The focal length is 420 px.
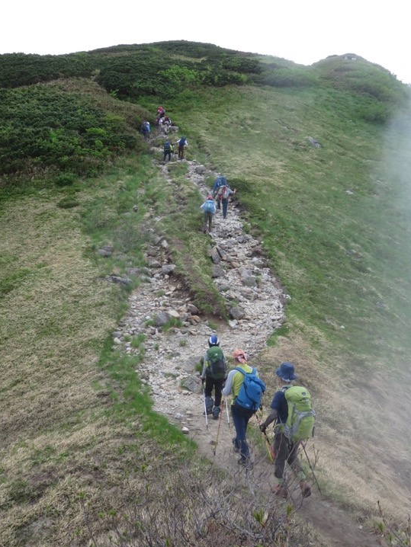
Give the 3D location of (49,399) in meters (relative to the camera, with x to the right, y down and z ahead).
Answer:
(-4.35, 3.53, 11.51)

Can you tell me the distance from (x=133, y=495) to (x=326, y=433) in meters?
5.92

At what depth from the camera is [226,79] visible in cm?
4569

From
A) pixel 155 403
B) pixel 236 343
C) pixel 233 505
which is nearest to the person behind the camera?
pixel 233 505

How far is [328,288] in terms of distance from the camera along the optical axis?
1971cm

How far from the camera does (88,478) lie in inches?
336

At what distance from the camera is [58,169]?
25997mm

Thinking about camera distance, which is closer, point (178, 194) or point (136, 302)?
point (136, 302)

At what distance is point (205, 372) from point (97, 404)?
3138 millimetres

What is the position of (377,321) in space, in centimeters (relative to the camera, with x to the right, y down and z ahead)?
(761, 215, 1846)

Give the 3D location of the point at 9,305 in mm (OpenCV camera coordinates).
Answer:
(-7540, 1220, 15899)

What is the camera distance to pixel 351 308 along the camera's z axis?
18.8 meters

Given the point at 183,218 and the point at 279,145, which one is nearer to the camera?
the point at 183,218

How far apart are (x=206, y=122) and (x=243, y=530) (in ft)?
115

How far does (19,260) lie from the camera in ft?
61.3

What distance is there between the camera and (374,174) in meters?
33.5

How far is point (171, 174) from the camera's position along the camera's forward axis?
27148 mm

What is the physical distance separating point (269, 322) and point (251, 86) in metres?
37.5

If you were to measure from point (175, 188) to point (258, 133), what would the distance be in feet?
48.1

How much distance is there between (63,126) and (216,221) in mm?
14249

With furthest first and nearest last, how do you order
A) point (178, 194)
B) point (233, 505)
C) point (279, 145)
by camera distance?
point (279, 145), point (178, 194), point (233, 505)

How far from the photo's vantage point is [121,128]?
99.5ft

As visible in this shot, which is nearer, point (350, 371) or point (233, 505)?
point (233, 505)
